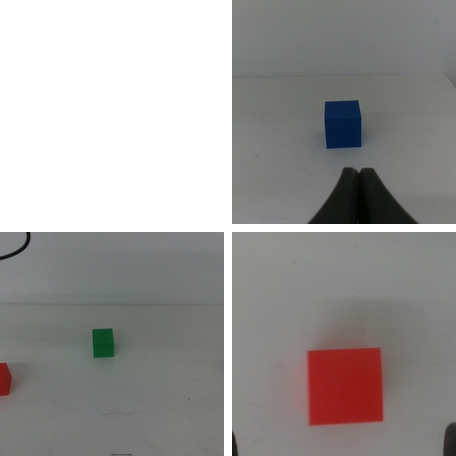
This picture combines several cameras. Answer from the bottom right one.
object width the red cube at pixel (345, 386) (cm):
5
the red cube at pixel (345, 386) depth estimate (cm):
23
